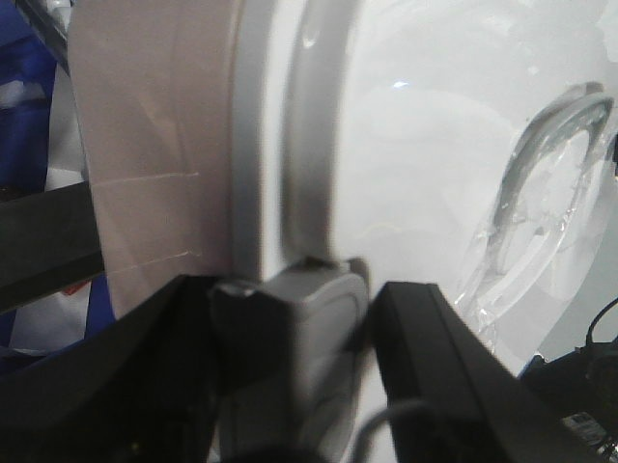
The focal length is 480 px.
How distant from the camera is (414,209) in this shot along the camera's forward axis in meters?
0.122

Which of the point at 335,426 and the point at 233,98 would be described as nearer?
the point at 233,98

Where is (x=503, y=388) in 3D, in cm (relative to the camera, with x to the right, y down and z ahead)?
(3.1, 2.7, 7.2)

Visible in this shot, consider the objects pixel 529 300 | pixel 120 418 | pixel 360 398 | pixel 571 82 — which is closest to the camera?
pixel 120 418

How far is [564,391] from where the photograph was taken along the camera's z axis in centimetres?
42.9

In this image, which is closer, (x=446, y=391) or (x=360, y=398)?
(x=446, y=391)

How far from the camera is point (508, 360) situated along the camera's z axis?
30.4 cm

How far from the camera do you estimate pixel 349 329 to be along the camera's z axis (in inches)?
4.05

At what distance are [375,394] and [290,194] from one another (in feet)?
0.238

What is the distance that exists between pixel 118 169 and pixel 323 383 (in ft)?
0.213

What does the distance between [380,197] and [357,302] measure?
0.024 metres

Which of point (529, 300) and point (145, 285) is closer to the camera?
point (145, 285)

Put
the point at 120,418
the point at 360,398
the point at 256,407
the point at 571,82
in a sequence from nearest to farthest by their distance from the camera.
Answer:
1. the point at 120,418
2. the point at 256,407
3. the point at 360,398
4. the point at 571,82

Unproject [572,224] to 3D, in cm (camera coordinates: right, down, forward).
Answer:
(15.1, 0.8, 26.3)

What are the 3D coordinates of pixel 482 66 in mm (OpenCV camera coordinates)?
(46, -36, 119)

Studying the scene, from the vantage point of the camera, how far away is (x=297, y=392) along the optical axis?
9.5 centimetres

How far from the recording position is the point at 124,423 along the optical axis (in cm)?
6.9

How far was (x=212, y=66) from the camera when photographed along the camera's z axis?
8.2cm

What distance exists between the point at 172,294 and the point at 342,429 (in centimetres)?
5.8

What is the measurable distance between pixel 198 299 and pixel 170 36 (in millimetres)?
51

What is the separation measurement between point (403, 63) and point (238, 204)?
4.3 centimetres

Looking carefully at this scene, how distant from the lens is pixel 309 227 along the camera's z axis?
0.094 meters

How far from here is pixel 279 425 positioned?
9.9 centimetres
